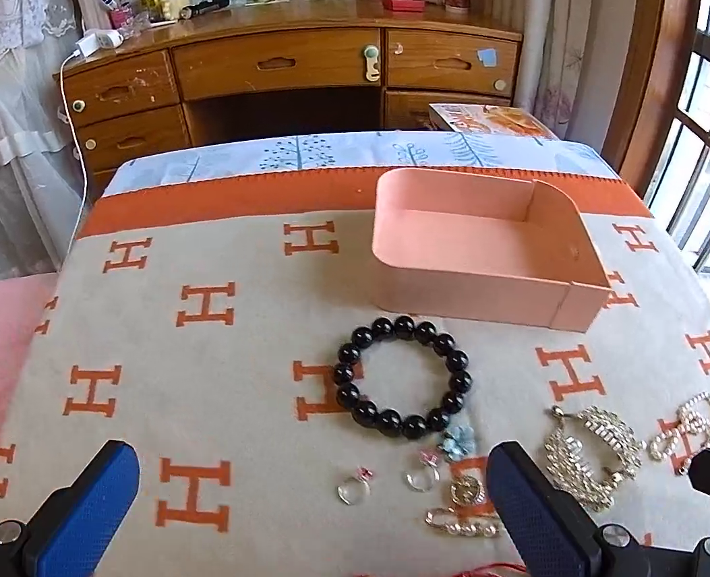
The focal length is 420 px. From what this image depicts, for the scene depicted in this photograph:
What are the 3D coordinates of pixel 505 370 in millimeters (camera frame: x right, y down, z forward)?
(104, 54, 268)

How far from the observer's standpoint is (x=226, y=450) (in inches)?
8.92

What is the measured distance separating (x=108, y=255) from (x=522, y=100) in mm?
994

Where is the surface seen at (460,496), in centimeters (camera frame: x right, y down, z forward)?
(6.2, 11.5, 20.8)

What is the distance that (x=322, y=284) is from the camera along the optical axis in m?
0.319

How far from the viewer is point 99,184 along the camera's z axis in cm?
102.6

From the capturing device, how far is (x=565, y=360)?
27.4 centimetres

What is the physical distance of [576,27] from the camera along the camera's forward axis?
0.738 m

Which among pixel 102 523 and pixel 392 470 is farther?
pixel 392 470

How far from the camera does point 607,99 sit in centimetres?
75.4

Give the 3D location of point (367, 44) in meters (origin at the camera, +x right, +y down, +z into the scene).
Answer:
(0.042, -0.563, 0.840)

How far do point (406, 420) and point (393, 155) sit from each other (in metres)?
0.328

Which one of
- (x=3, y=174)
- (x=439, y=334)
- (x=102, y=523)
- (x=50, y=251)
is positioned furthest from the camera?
(x=50, y=251)

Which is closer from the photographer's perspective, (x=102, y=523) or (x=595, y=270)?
(x=102, y=523)

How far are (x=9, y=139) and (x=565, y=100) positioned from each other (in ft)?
4.735

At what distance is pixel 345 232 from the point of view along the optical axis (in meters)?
0.363

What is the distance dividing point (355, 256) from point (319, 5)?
1.050 metres

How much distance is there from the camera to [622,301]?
314mm

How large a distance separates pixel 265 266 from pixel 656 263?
1.282 feet

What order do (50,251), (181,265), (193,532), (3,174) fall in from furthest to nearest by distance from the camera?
(50,251), (3,174), (181,265), (193,532)

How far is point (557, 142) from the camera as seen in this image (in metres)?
0.520

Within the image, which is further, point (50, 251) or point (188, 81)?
point (50, 251)

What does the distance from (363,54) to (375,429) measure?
0.884m
